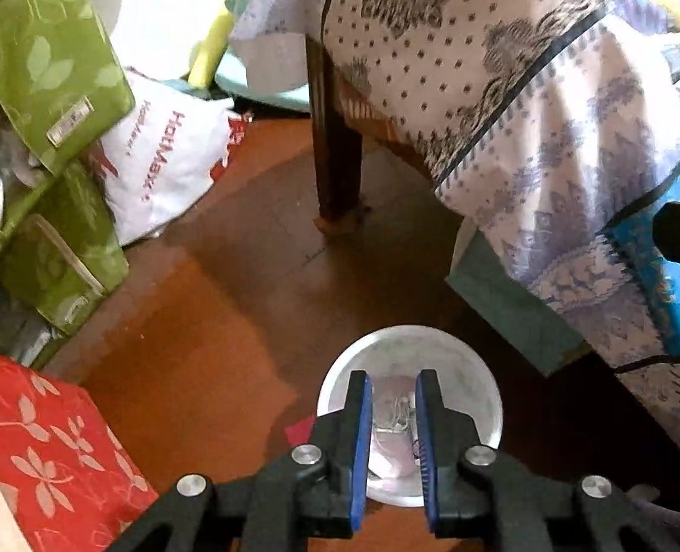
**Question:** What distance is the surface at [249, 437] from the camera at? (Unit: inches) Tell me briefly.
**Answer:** Roughly 20.3 in.

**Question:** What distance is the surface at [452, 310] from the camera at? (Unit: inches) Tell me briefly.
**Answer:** Roughly 23.5 in.

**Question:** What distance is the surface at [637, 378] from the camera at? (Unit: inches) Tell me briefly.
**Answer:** Roughly 8.9 in.

